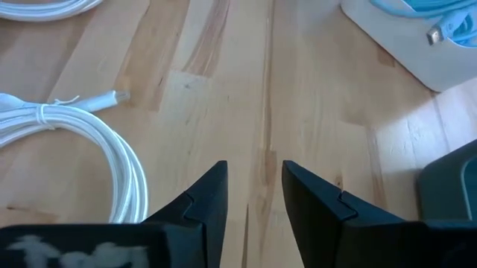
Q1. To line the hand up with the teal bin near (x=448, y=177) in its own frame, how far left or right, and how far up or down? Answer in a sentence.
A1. The gripper should go 16.3 cm to the right and 4.8 cm down.

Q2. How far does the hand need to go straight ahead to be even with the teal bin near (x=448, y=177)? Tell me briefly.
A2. It's 7.7 cm.

